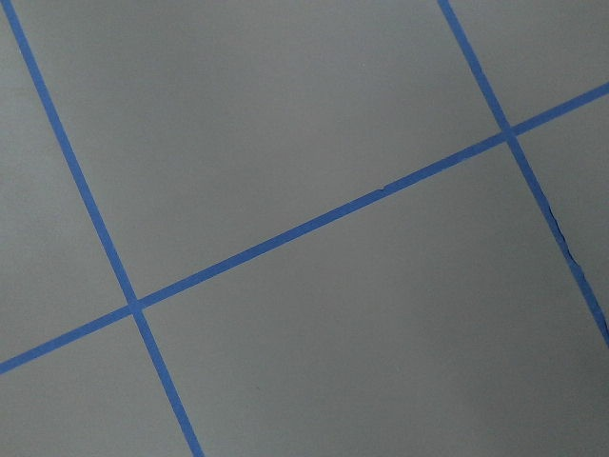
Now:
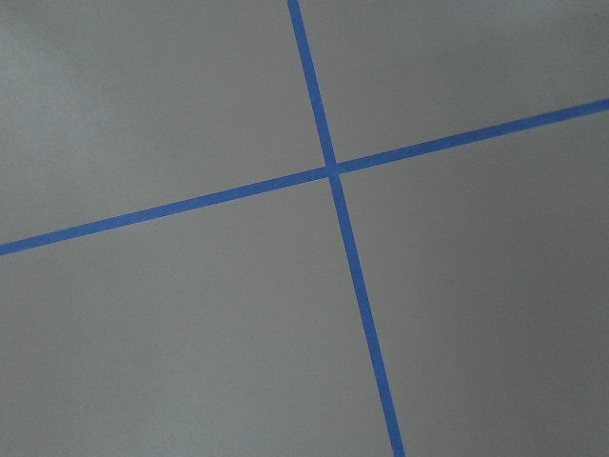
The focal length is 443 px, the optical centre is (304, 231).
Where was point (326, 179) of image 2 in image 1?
[130, 316]
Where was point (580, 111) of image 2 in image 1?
[343, 213]
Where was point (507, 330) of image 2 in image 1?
[317, 422]
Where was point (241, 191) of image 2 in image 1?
[56, 342]
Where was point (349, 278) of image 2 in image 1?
[168, 403]
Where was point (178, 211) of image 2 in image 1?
[3, 372]
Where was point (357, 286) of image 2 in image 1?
[176, 409]
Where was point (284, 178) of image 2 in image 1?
[92, 323]
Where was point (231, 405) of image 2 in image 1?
out of view
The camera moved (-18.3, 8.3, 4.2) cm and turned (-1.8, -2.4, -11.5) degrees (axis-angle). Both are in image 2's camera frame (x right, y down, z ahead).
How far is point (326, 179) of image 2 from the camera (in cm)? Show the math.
In image 1: (130, 316)
Lens distortion: small
Without the rotation = (130, 316) rotated by (1.8, 2.4, 11.5) degrees = (140, 267)
Shift in x = 140 − 326 = -186 px
Pixels from centre = 140 − 304 = -164 px
Depth = (focal length × move right − pixels from centre × move ahead) ÷ shift = (443 × (-18.3) − (-164) × 4.2) ÷ (-186) = (-8106.9 − (-688.8)) ÷ (-186) = -7418.1 ÷ (-186) = 39.9 cm
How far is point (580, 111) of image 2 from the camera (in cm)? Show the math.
In image 1: (343, 213)
Lens distortion: small
Without the rotation = (343, 213) rotated by (1.8, 2.4, 11.5) degrees = (366, 209)
Shift in x = 366 − 580 = -214 px
Pixels from centre = 366 − 304 = 62 px
Depth = (focal length × move right − pixels from centre × move ahead) ÷ shift = (443 × (-18.3) − 62 × 4.2) ÷ (-214) = (-8106.9 − 260.4) ÷ (-214) = -8367.3 ÷ (-214) = 39.1 cm
